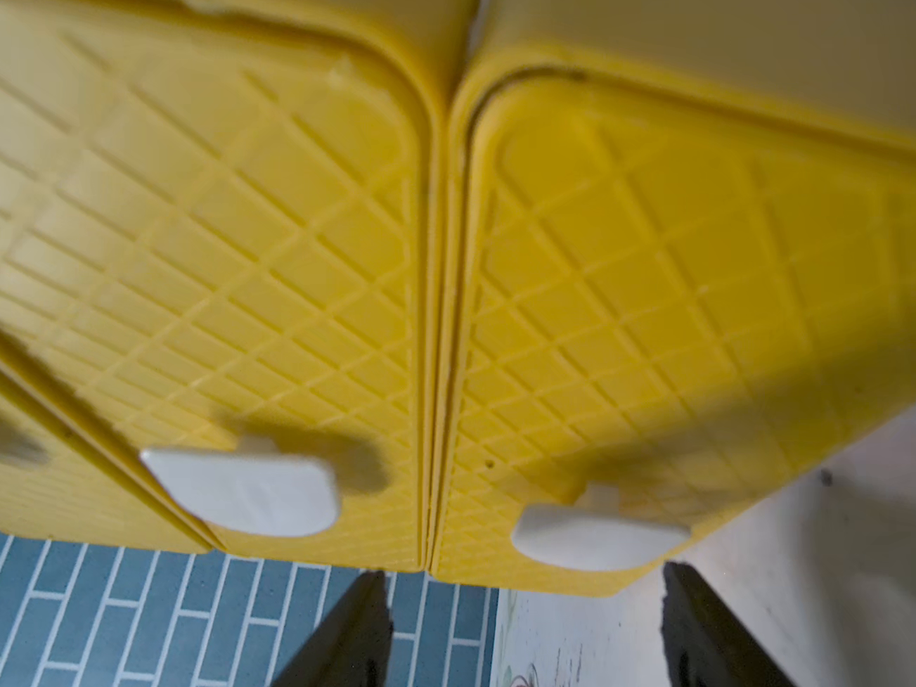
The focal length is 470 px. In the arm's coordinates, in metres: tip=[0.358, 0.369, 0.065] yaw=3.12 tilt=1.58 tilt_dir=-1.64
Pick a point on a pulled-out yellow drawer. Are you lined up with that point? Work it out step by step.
Pulled-out yellow drawer: at (775, 205)
Spot straight below the gripper: (766, 625)
Error right in the image ≈ 0.078 m
Error up in the image ≈ -0.021 m, after correcting for the viewing angle (in raw pixels, the point is above the landing spot)
Image right, in the arm's axes = (cos(yaw), sin(yaw)) = (cos(3.12), sin(3.12)) = (-1.000, 0.022)
Image up, in the arm's axes = (-sin(yaw), cos(yaw)) = (-0.022, -1.000)
Move = error right × image right + error up × image up = 0.078 × (-1.000, 0.022) + (-0.021) × (-0.022, -1.000) = (-0.078, 0.023) m
Goal = tip + move = (0.358, 0.369) + (-0.078, 0.023) = (0.280, 0.392) m
Length of the move = √((-0.078)² + 0.023²) = 0.081 m
Lined up (within 0.02 m)? 0.081 ≥ 0.02, so no
